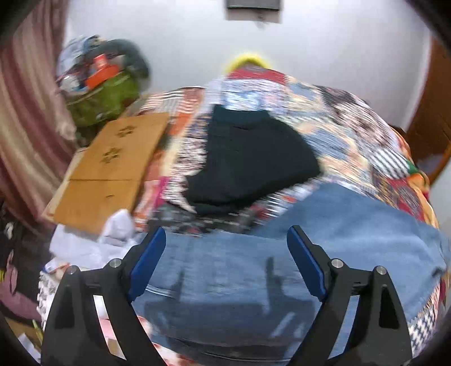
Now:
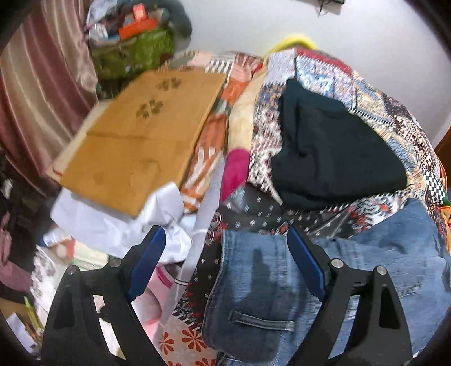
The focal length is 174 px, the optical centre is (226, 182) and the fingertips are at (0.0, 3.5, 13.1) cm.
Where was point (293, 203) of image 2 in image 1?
[204, 210]
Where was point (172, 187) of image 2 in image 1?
[122, 212]
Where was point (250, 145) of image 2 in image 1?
[170, 173]
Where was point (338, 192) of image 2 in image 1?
[239, 195]
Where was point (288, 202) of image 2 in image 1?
[200, 211]
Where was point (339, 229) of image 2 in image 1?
[244, 226]
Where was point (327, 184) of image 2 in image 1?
[226, 190]
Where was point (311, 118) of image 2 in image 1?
[222, 137]
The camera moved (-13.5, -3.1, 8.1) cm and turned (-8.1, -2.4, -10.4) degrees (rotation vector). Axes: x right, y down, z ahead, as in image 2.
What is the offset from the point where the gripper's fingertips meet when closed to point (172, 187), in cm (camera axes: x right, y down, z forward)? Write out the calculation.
Match in image 1: (122, 212)
Lens distortion: too large to triangulate
Depth ≈ 26.5 cm
Right of the camera ≈ -8.5 cm
Down from the camera ≈ 0.7 cm
From the fingertips = (right, down, depth) - fingertips = (-8.5, 0.7, 26.5) - (0.0, 3.5, 13.1) = (-8.5, -2.8, 13.4) cm
If I closed now, would that point be between the fingertips? no
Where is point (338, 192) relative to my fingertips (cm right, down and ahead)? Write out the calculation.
Match in image 1: (239, 195)
Lens distortion: too large to triangulate
Depth ≈ 22.0 cm
Right of the camera ≈ 16.8 cm
Down from the camera ≈ 1.6 cm
From the fingertips = (right, down, depth) - fingertips = (16.8, 1.6, 22.0) - (0.0, 3.5, 13.1) = (16.8, -1.9, 8.9) cm
If I closed now, would that point be between the fingertips? no
